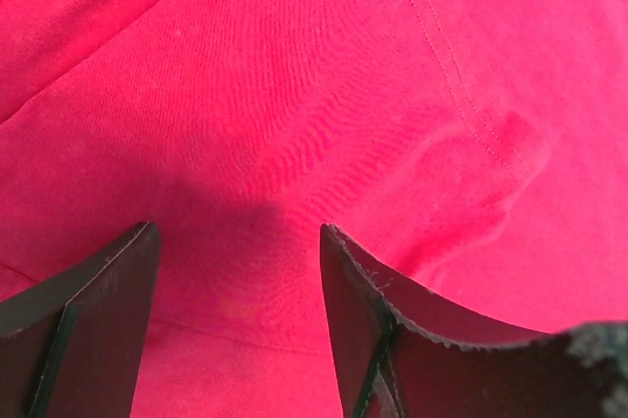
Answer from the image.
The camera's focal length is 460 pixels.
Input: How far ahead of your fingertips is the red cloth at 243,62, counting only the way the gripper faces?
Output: 4.2 centimetres
